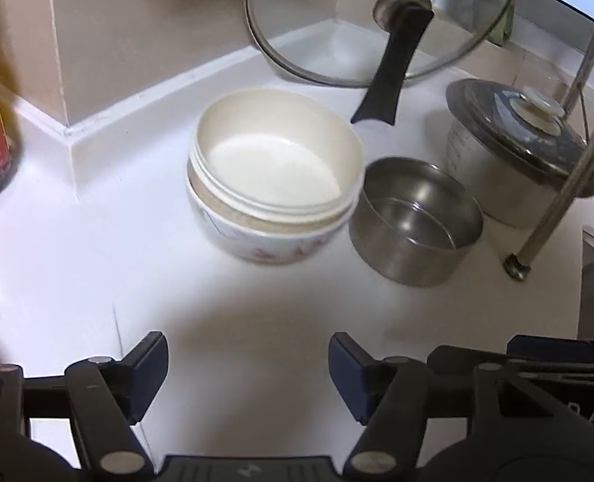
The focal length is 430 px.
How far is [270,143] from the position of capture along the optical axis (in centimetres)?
33.9

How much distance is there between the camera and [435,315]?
0.32 meters

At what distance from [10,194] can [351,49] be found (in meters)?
0.51

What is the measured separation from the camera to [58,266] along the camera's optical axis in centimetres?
28.2

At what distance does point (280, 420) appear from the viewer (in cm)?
24.2

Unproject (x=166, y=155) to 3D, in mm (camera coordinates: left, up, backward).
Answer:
(124, 82, -390)

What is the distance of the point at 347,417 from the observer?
252 millimetres

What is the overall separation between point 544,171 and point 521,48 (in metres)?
0.33

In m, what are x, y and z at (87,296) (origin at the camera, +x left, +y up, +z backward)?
(0.145, -0.039, -0.271)

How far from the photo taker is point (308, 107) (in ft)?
1.02

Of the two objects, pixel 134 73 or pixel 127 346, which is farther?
pixel 134 73

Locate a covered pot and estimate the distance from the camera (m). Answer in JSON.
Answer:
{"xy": [517, 143], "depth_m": 0.356}

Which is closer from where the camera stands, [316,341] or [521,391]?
[521,391]

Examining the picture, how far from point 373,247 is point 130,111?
233 millimetres

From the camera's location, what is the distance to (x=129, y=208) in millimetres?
335

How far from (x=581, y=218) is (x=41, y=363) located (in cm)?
60.2

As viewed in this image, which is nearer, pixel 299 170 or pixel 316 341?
pixel 316 341

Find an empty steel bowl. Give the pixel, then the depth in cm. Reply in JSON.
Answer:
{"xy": [417, 220], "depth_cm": 39.3}

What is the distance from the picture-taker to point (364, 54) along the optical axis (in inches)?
23.70

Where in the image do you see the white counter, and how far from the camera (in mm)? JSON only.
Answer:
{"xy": [87, 263], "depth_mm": 289}
